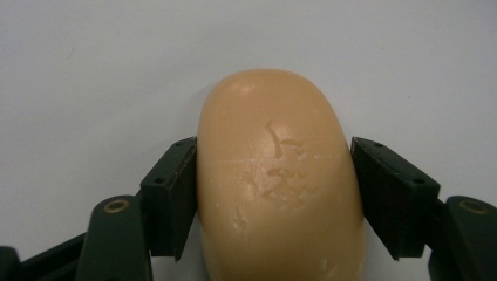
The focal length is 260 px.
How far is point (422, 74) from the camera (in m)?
0.131
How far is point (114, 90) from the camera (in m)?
0.122
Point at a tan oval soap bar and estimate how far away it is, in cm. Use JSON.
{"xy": [280, 208], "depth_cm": 7.1}
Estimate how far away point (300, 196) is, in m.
0.073
